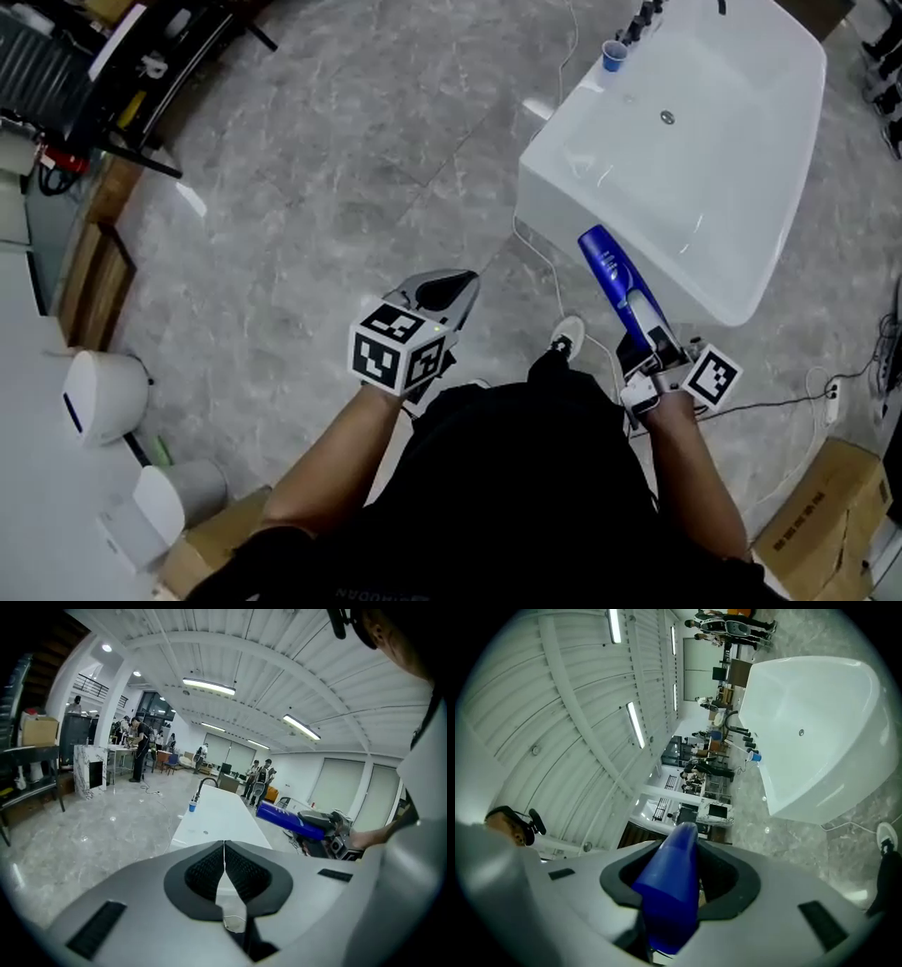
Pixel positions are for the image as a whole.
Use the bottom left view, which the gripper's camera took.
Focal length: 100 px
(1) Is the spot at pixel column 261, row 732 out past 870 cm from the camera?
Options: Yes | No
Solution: No
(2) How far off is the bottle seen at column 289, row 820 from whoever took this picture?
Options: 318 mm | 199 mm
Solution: 199 mm
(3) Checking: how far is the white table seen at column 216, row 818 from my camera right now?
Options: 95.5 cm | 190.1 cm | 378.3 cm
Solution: 95.5 cm
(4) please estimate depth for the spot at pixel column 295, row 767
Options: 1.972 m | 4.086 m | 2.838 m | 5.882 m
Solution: 4.086 m
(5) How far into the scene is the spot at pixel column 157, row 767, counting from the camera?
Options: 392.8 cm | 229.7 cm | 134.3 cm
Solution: 392.8 cm
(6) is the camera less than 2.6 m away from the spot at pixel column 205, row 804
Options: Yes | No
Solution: Yes
